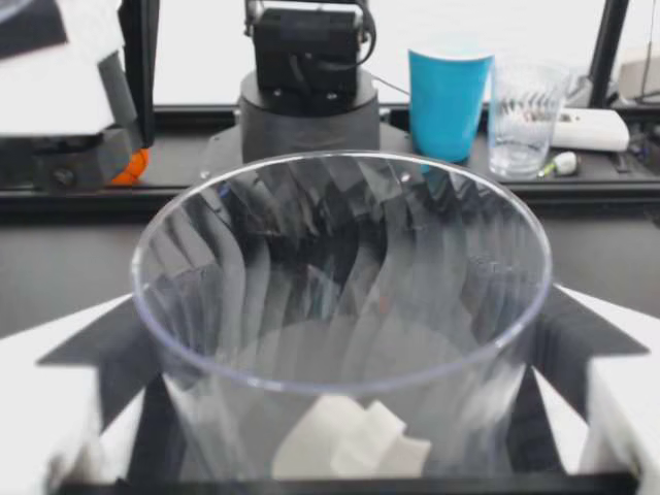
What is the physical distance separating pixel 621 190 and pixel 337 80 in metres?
0.276

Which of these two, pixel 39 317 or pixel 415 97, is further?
pixel 415 97

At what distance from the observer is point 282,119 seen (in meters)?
0.540

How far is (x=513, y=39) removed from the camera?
2.551 feet

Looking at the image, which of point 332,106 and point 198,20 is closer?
point 332,106

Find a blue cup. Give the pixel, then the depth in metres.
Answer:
[446, 98], 0.613 metres

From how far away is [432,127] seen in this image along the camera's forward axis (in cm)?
63.6

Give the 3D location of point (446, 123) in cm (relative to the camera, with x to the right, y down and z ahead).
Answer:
(9.1, -11.5, 62.9)

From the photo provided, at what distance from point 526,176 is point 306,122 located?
23.2 centimetres

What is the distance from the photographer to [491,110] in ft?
2.081

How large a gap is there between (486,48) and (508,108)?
0.206 feet

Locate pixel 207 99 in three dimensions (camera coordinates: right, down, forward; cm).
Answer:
(-16.6, -16.8, 76.6)

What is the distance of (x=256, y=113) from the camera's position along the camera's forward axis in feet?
1.813

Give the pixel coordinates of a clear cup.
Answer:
(525, 114)

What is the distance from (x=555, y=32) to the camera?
2.515ft

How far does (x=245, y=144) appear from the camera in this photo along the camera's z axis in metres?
0.582

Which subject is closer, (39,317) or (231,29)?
(39,317)

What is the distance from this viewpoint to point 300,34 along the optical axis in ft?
1.649

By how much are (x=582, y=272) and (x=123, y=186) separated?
400mm
